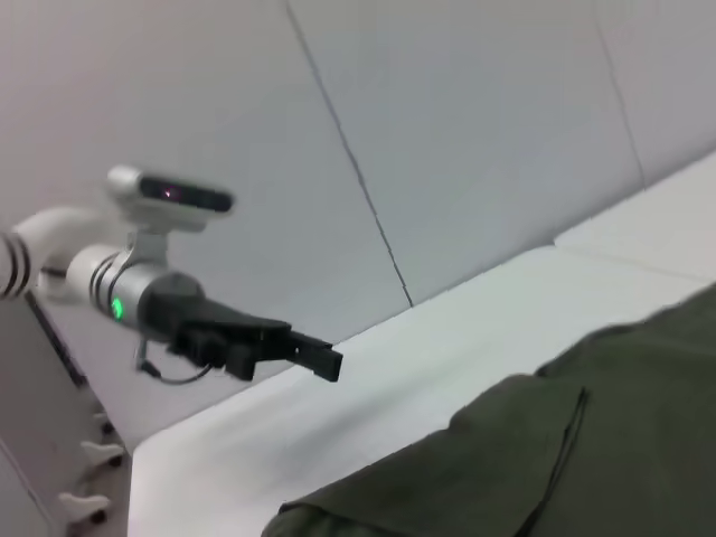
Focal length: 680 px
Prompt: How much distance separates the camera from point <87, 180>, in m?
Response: The distance from the camera to point <87, 180> is 0.743m.

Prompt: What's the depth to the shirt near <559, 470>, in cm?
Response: The range from the camera to the shirt near <559, 470> is 46.8cm.

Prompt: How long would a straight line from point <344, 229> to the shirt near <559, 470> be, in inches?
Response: Between point <344, 229> and the shirt near <559, 470>, the distance is 17.7in.

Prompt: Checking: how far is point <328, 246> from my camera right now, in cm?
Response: The camera is separated from point <328, 246> by 84.2cm.

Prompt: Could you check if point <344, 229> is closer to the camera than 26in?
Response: No

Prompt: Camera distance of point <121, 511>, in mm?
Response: Point <121, 511> lies at roughly 2109mm from the camera.

